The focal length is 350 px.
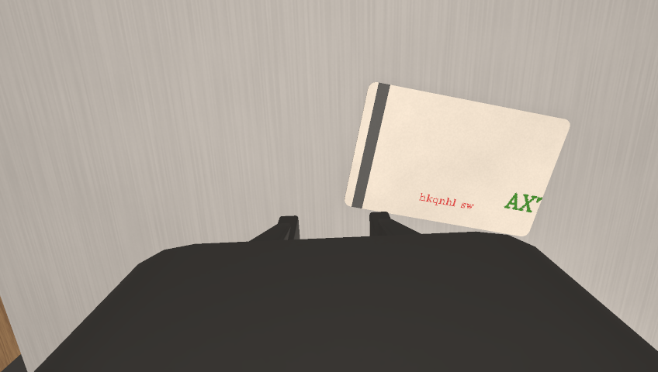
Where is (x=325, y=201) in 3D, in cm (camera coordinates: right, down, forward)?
(-0.2, 0.7, 15.5)

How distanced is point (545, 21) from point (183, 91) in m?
0.145

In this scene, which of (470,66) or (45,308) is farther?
(45,308)

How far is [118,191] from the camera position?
153mm

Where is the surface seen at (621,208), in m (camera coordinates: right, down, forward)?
(0.132, 0.010, 0.156)

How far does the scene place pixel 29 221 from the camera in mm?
157

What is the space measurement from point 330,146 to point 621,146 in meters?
0.124

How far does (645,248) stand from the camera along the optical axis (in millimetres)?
162

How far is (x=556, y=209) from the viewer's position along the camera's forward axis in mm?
156

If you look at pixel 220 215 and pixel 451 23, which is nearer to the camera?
pixel 451 23

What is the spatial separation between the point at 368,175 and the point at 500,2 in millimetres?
83

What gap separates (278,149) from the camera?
14.8cm

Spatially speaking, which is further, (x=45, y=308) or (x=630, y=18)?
(x=45, y=308)

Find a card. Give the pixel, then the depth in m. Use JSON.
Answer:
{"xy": [452, 160], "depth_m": 0.148}

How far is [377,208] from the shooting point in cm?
15.5

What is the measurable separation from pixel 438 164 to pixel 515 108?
1.49 inches

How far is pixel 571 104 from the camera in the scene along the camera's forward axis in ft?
0.468

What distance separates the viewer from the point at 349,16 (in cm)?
13.3
